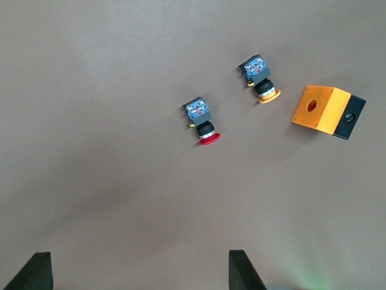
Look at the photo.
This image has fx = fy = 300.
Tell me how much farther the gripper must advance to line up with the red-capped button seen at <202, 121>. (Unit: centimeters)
35 cm
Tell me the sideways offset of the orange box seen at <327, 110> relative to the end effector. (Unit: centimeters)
Right by 28 cm
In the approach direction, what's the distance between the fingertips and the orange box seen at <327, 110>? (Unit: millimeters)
329 mm
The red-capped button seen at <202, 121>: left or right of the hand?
Right
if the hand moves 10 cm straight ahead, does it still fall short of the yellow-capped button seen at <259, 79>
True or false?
True
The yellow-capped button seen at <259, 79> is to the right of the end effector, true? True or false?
True
